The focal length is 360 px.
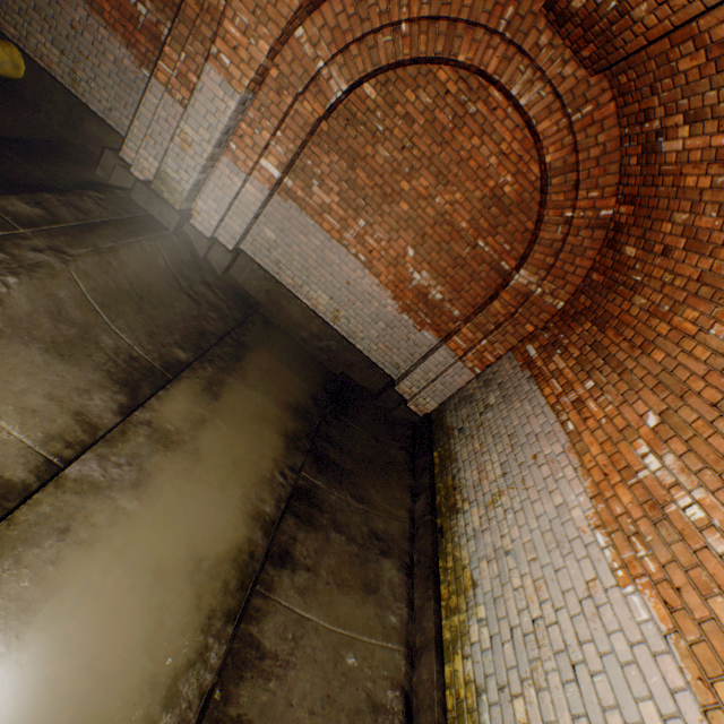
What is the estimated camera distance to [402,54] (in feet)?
12.8

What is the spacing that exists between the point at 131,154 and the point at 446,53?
4084 millimetres

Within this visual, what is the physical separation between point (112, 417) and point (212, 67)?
3.76 metres

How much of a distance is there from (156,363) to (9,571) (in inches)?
75.1

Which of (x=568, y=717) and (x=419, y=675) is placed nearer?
(x=568, y=717)

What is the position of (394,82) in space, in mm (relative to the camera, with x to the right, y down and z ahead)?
(380, -3299, 4266)

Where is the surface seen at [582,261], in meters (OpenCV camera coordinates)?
(2.69, -1.22, 4.42)

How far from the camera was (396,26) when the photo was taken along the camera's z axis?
3.79m

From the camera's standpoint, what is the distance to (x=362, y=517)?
3953mm

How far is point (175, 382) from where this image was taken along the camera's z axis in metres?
3.76

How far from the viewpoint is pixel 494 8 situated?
11.6 ft

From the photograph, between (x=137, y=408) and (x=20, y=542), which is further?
(x=137, y=408)

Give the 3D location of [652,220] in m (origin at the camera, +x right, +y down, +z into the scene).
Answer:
(2.75, -1.35, 3.43)

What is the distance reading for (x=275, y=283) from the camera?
18.0 ft

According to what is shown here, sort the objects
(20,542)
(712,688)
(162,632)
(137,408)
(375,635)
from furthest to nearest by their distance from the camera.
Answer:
(137,408) → (375,635) → (162,632) → (20,542) → (712,688)

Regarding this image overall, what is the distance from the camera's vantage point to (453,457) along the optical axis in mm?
4555

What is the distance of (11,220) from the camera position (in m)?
3.11

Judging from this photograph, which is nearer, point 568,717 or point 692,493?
point 568,717

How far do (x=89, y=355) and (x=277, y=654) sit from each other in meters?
2.82

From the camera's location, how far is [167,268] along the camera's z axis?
437cm

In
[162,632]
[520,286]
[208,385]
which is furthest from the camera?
[520,286]

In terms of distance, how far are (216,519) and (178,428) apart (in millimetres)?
938

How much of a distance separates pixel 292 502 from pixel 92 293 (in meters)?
2.74
